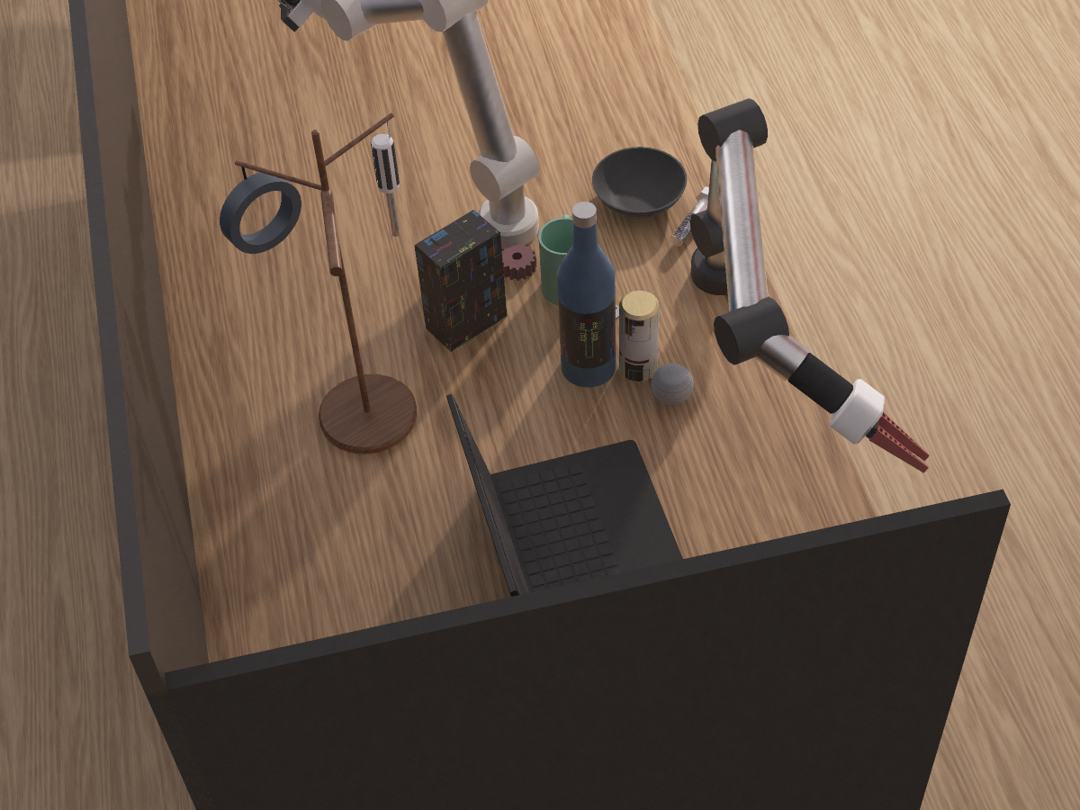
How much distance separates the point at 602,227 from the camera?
2530 mm

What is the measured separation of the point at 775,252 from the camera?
11.547 ft

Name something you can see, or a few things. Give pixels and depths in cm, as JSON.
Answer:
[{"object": "box", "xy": [462, 280], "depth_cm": 230.2}, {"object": "bottle", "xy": [587, 305], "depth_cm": 220.8}]

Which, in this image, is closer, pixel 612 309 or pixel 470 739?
pixel 470 739

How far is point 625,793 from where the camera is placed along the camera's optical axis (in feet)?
6.735

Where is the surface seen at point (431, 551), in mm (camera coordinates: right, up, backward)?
(-138, -187, -2175)

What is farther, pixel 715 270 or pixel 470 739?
pixel 715 270

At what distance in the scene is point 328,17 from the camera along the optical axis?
7.768 ft

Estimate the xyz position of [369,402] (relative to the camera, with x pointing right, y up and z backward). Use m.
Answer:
(-0.232, 0.003, -2.316)

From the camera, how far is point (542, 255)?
2379 millimetres

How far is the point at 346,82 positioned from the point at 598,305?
78.0cm

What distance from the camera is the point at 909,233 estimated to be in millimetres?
3538

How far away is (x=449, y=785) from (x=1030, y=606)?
140.4 centimetres

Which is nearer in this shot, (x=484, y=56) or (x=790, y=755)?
(x=790, y=755)

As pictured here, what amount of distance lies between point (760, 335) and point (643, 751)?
1.674 ft

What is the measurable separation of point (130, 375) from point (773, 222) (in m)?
1.967

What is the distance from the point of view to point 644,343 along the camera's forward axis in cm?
227.3

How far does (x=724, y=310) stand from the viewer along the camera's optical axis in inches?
95.09
